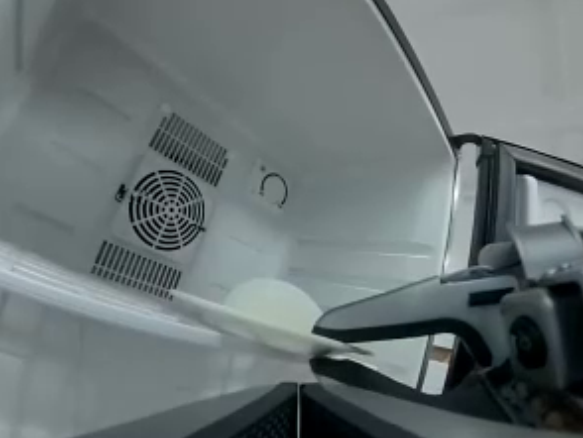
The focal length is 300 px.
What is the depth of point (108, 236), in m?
0.25
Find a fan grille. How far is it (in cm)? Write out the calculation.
Location: (167, 205)
Opposite edges: (167, 169), (167, 250)
Apparent size = 250 − 169 = 81 px
Physical size ≈ 8.2 cm
Distance = focal length × physical size / apparent size = 300 × 8.2 / 81 = 30.4 cm
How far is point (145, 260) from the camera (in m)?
0.27
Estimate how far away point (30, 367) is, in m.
0.20
